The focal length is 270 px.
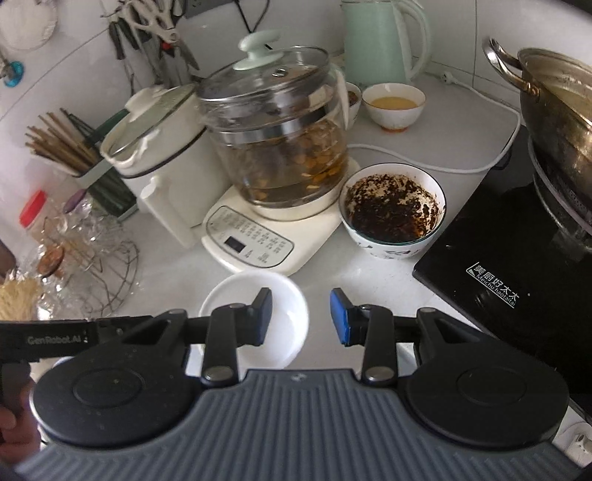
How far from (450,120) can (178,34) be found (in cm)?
52.9

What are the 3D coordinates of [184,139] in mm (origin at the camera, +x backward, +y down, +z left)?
(-321, -112, 149)

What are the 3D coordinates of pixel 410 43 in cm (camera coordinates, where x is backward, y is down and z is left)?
(-42.7, -36.6, -22.3)

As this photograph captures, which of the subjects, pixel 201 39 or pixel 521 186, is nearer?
pixel 521 186

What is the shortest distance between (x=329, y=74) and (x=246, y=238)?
0.688ft

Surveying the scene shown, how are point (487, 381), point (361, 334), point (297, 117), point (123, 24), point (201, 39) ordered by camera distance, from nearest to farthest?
1. point (487, 381)
2. point (361, 334)
3. point (297, 117)
4. point (123, 24)
5. point (201, 39)

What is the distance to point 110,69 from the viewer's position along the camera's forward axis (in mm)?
380

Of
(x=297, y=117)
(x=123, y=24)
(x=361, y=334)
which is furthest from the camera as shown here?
(x=123, y=24)

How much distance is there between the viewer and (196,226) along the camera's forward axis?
1.261ft

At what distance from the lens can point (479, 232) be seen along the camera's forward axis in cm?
28.8

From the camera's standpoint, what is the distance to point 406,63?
44.5 cm

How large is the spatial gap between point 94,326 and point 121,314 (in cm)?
26.3

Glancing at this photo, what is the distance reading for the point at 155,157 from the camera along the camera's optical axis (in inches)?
11.99

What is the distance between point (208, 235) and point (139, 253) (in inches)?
6.58

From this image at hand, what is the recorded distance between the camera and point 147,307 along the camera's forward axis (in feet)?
1.114

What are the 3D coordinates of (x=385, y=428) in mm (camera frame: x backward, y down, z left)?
(-38, 37, -16)

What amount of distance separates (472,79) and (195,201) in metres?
0.666

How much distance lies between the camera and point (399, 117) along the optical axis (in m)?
0.410

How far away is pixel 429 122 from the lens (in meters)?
0.456

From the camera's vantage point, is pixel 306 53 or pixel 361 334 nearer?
pixel 361 334

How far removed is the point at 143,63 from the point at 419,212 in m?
0.543

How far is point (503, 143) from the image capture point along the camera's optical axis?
38.1 centimetres

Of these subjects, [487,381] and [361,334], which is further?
[361,334]
